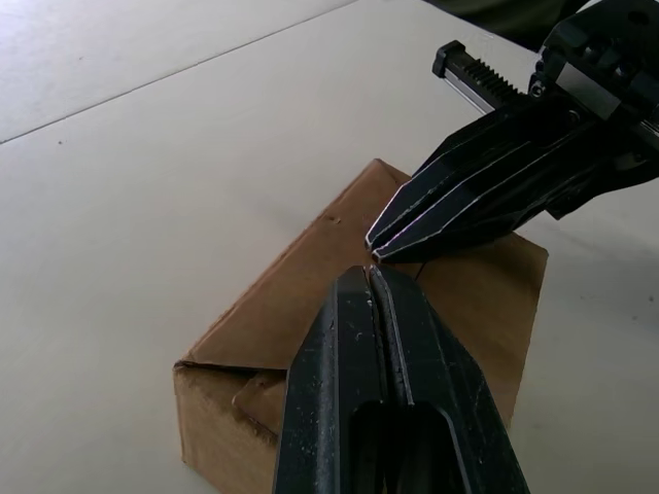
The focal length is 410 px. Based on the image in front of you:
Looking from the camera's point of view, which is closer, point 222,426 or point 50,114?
point 222,426

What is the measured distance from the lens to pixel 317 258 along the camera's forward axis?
11.0cm

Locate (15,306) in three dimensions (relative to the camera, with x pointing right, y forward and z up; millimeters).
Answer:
(-109, 141, -22)

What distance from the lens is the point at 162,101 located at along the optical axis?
0.239 metres

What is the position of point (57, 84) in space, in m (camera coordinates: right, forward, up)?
(-0.152, 0.227, 0.090)

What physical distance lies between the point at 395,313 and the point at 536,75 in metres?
0.100

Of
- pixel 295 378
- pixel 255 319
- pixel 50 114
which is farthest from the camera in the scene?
pixel 50 114

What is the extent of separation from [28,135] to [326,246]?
0.578 ft

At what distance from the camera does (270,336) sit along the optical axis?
91mm

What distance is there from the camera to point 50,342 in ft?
0.444

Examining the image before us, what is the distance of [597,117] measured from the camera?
0.116m

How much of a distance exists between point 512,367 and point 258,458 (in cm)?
6.5

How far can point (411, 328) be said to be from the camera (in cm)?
6.8

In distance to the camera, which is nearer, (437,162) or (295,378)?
(295,378)

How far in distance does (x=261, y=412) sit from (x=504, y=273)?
80 millimetres

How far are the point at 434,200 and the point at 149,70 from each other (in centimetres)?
22.7

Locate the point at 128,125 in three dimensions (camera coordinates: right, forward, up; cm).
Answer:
(-10.8, 21.9, 6.5)

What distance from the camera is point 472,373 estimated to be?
6.3 cm

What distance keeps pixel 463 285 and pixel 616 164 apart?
6.7cm

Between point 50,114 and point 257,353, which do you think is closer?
point 257,353

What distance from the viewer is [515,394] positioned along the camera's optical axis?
98 millimetres

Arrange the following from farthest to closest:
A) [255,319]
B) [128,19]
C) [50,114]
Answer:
[128,19]
[50,114]
[255,319]

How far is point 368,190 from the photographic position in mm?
132
